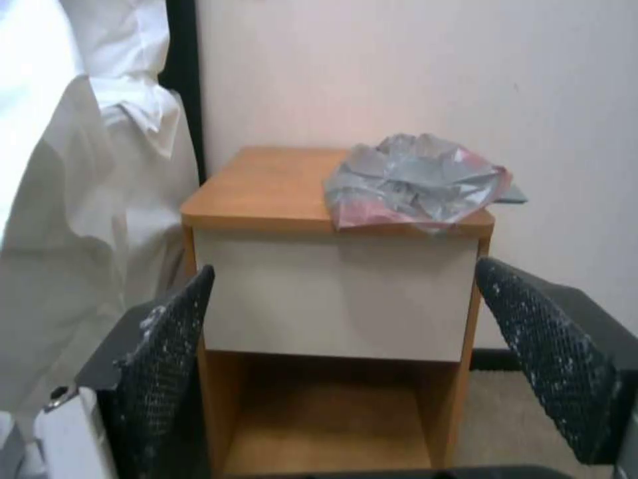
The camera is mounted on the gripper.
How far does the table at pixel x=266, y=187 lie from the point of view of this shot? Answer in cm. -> 49.9
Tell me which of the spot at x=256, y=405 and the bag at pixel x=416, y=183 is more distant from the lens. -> spot at x=256, y=405
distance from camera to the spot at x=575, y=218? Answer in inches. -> 29.2
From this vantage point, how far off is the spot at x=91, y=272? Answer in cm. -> 25.5
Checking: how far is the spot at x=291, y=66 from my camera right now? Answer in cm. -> 66.8
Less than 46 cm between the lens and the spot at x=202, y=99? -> No.
